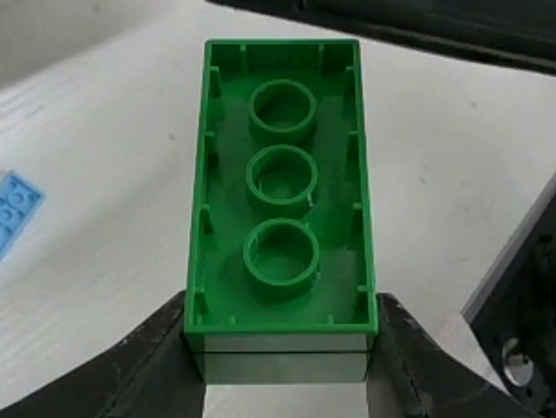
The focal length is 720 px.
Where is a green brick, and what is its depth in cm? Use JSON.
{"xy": [282, 267], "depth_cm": 12.8}
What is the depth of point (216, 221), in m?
0.133
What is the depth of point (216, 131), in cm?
14.3
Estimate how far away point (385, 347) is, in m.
0.115
